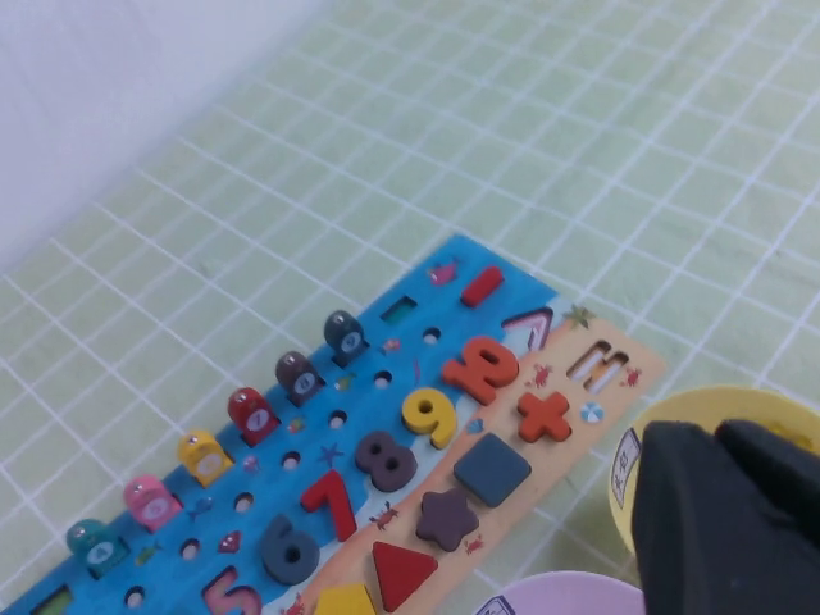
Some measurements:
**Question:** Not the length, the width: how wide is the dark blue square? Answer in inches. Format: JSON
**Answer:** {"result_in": 1.3}

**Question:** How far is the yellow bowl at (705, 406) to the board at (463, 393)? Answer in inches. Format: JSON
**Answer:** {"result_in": 5.6}

